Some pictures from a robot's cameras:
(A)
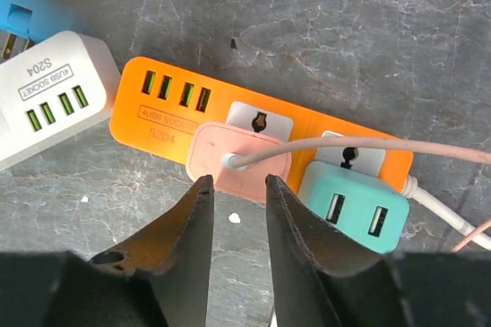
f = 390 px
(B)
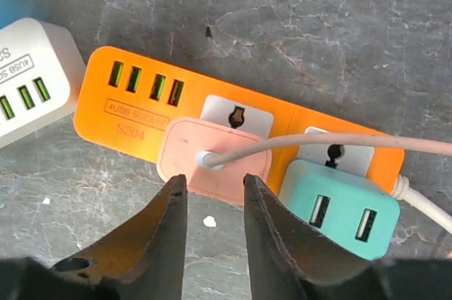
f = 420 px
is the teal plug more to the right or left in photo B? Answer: right
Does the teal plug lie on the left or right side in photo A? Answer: right
